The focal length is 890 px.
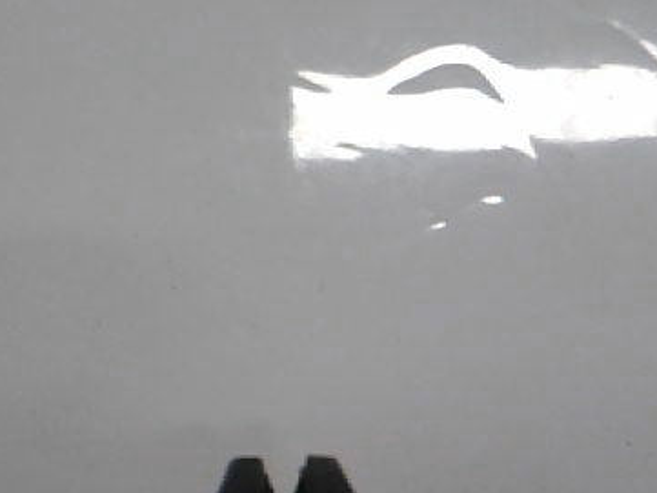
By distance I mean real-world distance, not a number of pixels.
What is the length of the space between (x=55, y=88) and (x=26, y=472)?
68 millimetres

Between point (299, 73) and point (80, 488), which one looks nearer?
point (80, 488)

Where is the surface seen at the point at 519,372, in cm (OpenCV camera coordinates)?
(3.3, 2.2, 15.8)

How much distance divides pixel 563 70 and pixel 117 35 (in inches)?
3.32

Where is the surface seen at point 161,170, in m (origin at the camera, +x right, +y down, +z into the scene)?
(-0.030, -0.014, 0.160)

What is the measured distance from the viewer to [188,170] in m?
0.161

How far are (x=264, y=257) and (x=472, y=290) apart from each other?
0.038 metres

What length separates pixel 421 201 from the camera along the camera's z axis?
0.165m

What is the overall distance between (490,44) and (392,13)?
0.065ft

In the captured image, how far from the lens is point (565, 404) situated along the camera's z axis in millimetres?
158

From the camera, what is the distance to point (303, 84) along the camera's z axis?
16.8cm

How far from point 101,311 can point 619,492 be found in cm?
9.3

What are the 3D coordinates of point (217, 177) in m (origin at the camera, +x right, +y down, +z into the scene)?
(-0.020, -0.012, 0.161)

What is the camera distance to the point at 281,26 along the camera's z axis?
170 millimetres

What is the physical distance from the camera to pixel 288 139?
16.5 centimetres

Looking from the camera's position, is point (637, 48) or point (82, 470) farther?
point (637, 48)

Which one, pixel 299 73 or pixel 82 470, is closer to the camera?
pixel 82 470

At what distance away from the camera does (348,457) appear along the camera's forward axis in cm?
15.1

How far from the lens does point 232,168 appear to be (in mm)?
162

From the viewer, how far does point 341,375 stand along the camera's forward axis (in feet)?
0.508
